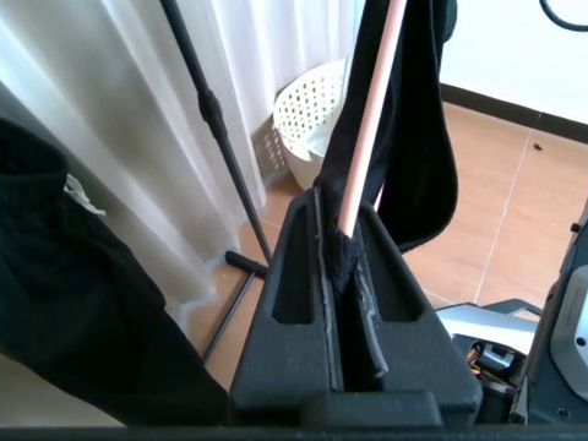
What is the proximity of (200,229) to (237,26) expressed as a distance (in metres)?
0.555

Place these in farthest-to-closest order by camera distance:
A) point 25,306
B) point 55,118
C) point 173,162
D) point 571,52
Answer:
point 571,52, point 173,162, point 55,118, point 25,306

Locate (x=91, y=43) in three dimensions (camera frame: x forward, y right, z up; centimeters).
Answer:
(60.1, -30.6, 26.8)

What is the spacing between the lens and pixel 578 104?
1389 millimetres

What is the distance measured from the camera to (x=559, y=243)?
131.1 centimetres

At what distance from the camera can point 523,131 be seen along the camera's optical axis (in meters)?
1.550

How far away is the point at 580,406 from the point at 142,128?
2.555 feet

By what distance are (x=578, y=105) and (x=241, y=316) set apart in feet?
4.571

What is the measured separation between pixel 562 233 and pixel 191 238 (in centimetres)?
122.2

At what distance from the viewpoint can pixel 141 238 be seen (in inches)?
34.94

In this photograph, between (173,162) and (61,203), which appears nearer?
(61,203)

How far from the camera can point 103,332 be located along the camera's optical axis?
34.1cm

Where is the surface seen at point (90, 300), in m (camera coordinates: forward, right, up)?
(0.341, -0.175, -0.069)

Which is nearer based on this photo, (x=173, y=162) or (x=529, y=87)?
(x=173, y=162)

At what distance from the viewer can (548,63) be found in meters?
1.323

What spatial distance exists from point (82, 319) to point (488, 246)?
1.316 m

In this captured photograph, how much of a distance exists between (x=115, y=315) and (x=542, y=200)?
4.854ft

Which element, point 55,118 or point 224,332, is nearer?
point 55,118

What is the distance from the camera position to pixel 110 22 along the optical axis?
0.603m

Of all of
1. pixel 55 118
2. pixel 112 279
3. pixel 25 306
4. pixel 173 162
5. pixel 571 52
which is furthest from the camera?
pixel 571 52

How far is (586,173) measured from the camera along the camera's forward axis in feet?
4.648

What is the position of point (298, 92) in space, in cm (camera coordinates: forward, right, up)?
(138.3, 1.5, 44.6)

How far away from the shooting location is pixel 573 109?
1411mm
